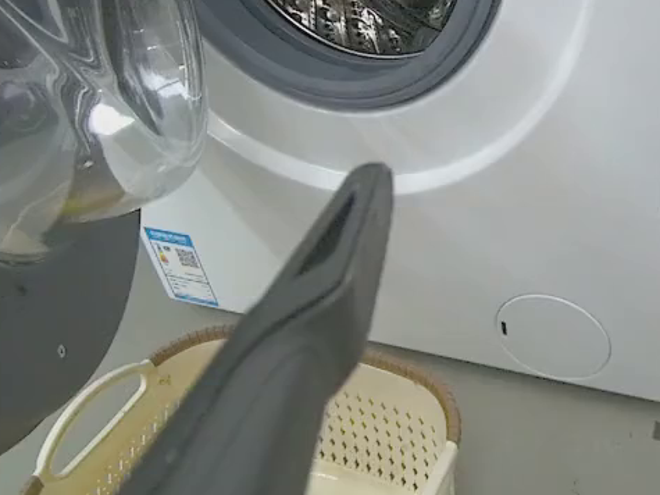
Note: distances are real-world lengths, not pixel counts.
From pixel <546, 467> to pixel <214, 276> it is 43 centimetres.
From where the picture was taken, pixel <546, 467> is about 64 centimetres away.
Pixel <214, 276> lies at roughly 85 centimetres from the camera.
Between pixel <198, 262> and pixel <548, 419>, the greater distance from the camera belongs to pixel <198, 262>.
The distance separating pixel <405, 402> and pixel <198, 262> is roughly 35 centimetres.
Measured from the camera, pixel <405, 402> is 60 centimetres away.
